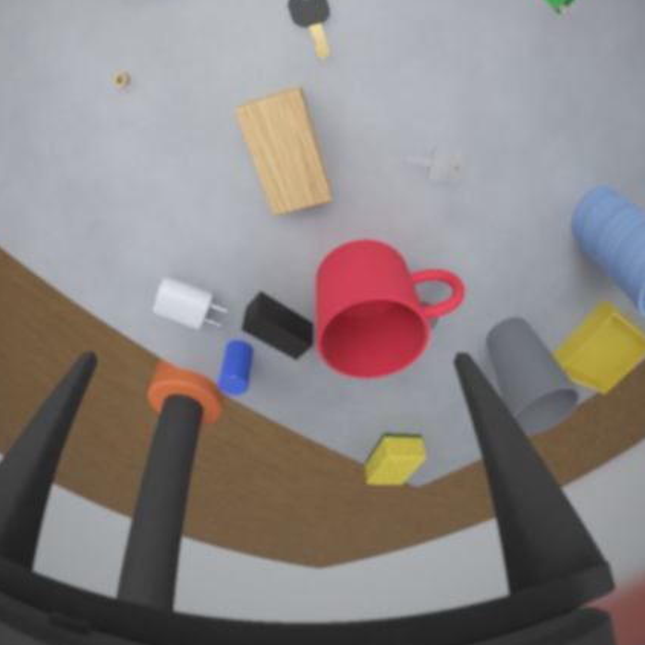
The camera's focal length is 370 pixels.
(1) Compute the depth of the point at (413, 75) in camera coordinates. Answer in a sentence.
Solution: The distance from the camera to the point at (413, 75) is 20.6 centimetres.
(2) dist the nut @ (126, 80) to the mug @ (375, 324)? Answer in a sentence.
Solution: distance from the nut @ (126, 80) to the mug @ (375, 324) is roughly 28.5 centimetres
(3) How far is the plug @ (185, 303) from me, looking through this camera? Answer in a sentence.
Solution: The plug @ (185, 303) sits 30.0 centimetres from the camera.
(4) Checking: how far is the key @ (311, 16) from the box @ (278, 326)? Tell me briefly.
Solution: Straight-line distance, the key @ (311, 16) to the box @ (278, 326): 23.8 centimetres.
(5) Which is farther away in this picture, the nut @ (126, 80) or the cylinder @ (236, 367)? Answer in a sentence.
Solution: In terms of distance to the camera, between the nut @ (126, 80) and the cylinder @ (236, 367) the larger belongs to the cylinder.
